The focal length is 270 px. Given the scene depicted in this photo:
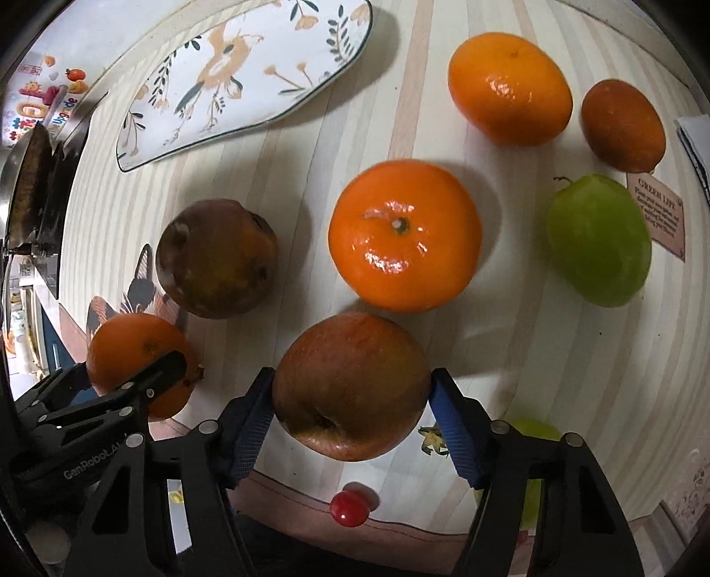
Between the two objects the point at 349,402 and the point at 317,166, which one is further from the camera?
the point at 317,166

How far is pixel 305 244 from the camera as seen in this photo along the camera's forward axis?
0.14 meters

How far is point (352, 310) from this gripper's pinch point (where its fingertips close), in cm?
3.4

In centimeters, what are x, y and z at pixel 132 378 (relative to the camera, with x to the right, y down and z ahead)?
(-10.9, 3.8, 9.9)

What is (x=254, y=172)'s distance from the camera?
15.1 cm

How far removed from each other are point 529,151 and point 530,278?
0.228 ft

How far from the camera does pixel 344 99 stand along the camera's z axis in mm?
132

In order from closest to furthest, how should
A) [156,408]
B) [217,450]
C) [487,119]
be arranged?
[217,450] < [487,119] < [156,408]

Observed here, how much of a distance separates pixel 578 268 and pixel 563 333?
4.7cm

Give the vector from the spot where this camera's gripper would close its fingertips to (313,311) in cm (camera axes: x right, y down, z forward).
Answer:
(-2.2, -3.2, 1.6)

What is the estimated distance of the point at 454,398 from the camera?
0.288 feet

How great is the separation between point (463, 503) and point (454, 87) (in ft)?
0.75

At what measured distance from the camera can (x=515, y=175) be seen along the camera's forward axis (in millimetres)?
111

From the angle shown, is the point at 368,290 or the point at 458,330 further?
the point at 458,330

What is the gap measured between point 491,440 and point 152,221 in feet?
0.88

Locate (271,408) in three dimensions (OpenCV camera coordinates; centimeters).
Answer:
(-3.3, 4.3, 10.2)

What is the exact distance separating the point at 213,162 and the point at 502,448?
22.4 cm

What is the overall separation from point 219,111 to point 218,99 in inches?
0.62

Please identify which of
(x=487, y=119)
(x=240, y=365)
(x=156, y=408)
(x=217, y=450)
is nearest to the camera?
(x=217, y=450)

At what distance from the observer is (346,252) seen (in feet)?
0.32

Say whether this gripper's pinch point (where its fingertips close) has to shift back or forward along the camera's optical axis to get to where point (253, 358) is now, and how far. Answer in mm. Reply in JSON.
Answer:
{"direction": "forward", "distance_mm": 29}

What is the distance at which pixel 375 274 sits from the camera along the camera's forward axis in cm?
9.2

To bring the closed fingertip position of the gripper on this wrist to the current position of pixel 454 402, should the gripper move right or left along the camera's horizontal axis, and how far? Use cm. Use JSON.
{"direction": "right", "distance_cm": 3.4}

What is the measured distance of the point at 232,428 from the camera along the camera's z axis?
0.07 metres

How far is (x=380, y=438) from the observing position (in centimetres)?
8.7

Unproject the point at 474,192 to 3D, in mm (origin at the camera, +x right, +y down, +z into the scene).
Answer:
(60, -54, 118)

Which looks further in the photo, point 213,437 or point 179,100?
point 179,100
